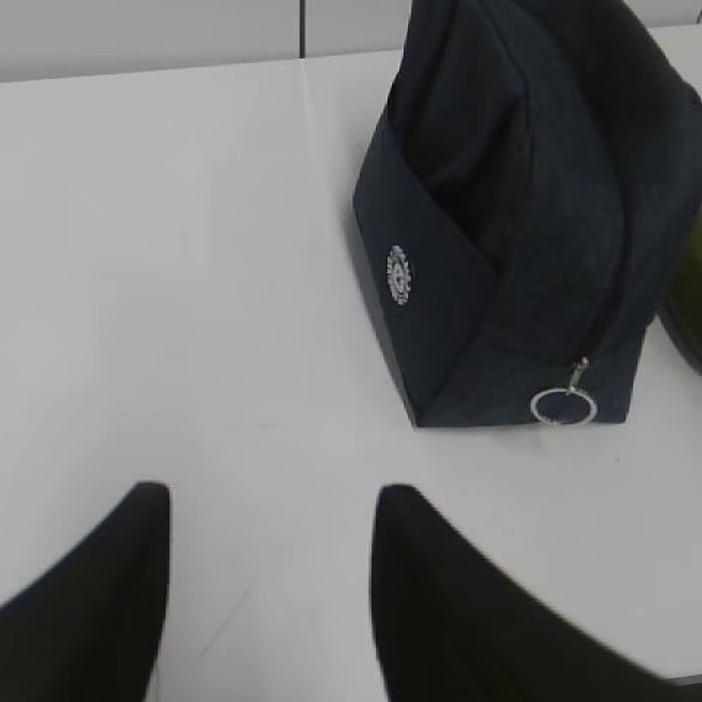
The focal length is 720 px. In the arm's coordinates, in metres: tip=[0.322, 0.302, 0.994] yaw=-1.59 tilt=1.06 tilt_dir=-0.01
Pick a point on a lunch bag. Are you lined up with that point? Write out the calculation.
Lunch bag: pixel (521, 192)
Spot straight below the gripper: below the picture
Gap right in the picture ~ 0.106 m
Gap up in the picture ~ 0.190 m
Picture right, in the arm's axes = (cos(yaw), sin(yaw)) = (cos(-1.59), sin(-1.59)) = (-0.019, -1.000)
Picture up, in the arm's axes = (-sin(yaw), cos(yaw)) = (1.000, -0.019)
Move = gap right * picture right + gap up * picture up = 0.106 * (-0.019, -1.000) + 0.190 * (1.000, -0.019) = (0.188, -0.110) m
Goal = tip + move = (0.322, 0.302) + (0.188, -0.110) = (0.510, 0.192) m
Distance to move = sqrt(0.188**2 + (-0.110)**2) = 0.218 m
Lined up (within 0.02 m)? 0.218 >= 0.02, so no
